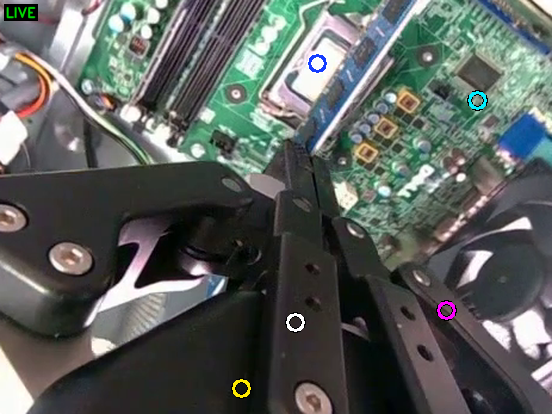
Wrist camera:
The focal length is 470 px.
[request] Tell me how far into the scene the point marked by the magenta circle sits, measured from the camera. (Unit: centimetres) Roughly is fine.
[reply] ~12 cm.
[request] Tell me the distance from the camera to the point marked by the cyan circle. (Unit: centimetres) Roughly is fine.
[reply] ~27 cm.
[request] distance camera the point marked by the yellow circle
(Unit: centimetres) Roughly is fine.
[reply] ~7 cm.
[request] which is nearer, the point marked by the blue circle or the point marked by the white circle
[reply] The point marked by the white circle.
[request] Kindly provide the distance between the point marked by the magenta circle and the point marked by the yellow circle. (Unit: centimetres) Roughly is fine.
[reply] ~6 cm.
